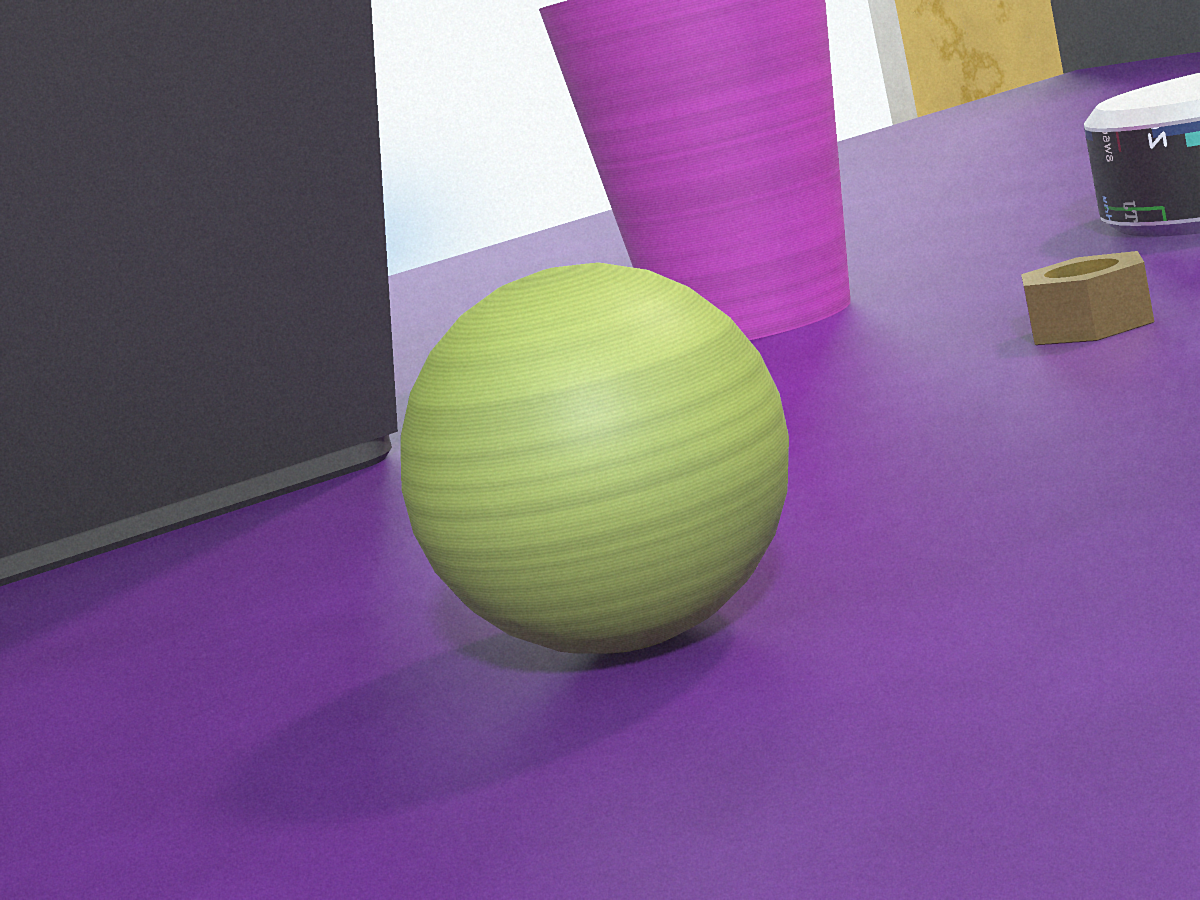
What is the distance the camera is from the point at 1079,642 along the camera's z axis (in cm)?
23.2

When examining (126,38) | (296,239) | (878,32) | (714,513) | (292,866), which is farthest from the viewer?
(878,32)

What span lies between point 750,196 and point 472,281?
1.024 ft

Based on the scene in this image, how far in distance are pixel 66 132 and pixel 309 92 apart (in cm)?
5.0

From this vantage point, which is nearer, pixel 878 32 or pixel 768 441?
pixel 768 441

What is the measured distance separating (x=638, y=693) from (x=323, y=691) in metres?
0.059

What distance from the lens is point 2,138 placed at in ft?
1.138

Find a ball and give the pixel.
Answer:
[594,458]

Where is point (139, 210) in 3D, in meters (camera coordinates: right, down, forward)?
(-0.093, -0.049, 0.371)

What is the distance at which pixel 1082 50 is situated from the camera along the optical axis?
1.091 meters

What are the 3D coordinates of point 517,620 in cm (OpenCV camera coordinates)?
(-1.1, 2.4, 25.3)

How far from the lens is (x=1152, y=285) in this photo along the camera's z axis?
0.435m

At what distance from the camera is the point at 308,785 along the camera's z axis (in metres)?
0.247

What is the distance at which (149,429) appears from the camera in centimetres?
40.8

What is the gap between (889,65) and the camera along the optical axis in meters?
5.626

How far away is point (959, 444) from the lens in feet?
1.107

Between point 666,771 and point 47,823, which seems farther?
point 47,823

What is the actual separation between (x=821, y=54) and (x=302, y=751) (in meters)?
0.286
